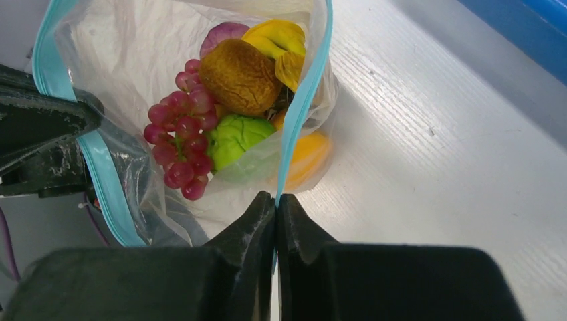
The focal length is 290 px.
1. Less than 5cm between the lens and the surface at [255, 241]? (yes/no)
No
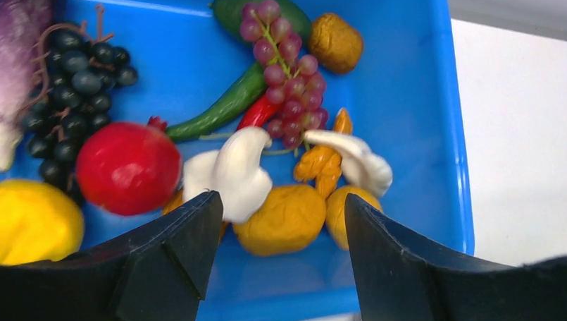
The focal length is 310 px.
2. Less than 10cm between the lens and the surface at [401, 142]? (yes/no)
No
